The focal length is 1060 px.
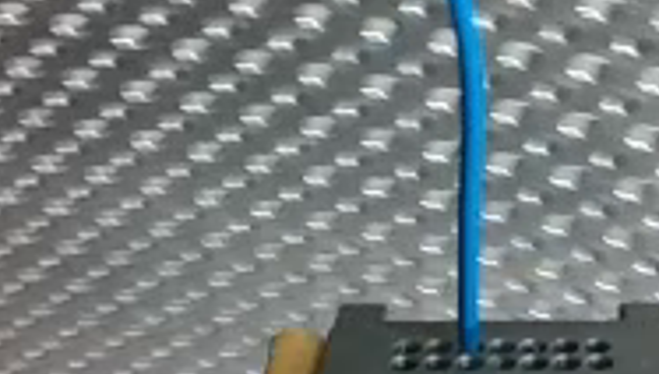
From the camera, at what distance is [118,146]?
0.37 m

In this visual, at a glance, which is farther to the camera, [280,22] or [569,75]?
[280,22]

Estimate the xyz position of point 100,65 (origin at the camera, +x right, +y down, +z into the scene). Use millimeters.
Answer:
(-70, -38, 347)

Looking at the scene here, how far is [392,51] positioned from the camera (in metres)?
0.31

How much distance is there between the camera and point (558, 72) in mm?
290

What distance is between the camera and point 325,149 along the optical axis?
340 mm

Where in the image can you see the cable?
(466, 29)

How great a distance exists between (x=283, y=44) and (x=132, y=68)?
0.182ft

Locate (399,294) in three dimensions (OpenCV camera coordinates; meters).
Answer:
(0.024, 0.038, 0.371)

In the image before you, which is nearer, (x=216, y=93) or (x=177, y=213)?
(x=216, y=93)

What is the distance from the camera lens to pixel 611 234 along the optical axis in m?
0.32

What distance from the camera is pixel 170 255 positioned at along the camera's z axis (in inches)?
15.68

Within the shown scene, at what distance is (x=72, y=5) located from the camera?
338 millimetres

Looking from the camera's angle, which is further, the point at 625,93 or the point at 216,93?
the point at 216,93

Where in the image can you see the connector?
(498, 365)

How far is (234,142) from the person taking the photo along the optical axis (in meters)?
0.35

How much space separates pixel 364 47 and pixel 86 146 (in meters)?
0.12

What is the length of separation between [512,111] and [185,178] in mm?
121

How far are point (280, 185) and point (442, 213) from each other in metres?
0.06
